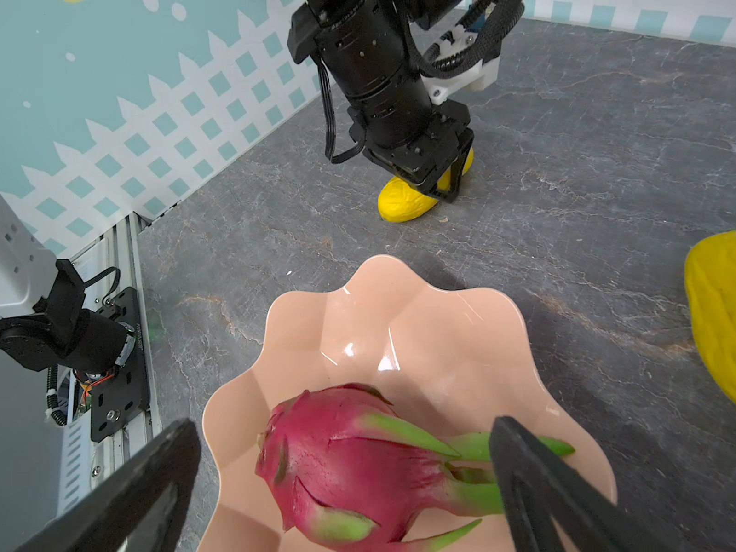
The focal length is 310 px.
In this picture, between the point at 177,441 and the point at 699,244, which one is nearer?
the point at 177,441

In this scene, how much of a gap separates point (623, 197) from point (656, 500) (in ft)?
0.734

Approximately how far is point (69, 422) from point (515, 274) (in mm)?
534

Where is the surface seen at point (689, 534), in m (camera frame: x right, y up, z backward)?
(0.178, -0.134, -0.193)

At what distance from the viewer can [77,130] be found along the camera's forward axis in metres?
0.465

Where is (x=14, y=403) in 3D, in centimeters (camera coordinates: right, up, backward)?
(-49.7, -16.9, -40.4)

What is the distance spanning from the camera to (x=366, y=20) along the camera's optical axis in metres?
0.197

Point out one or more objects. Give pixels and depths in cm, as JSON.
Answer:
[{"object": "yellow fruit", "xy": [403, 203], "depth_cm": 34.2}, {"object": "table", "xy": [580, 143], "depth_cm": 34.3}, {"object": "bowl", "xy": [388, 267], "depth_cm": 26.1}, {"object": "dragon fruit", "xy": [341, 473], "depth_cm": 17.2}]

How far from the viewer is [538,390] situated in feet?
0.642

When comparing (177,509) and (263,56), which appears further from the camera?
(263,56)

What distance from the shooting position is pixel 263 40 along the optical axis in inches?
21.33

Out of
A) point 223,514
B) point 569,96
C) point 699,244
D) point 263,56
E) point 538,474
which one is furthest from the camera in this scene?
point 263,56

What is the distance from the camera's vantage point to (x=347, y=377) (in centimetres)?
28.0

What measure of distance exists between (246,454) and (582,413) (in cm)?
24.7

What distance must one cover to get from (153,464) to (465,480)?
155 mm

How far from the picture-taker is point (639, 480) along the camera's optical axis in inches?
8.18

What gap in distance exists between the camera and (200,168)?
0.604 meters

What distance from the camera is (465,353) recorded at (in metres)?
0.242
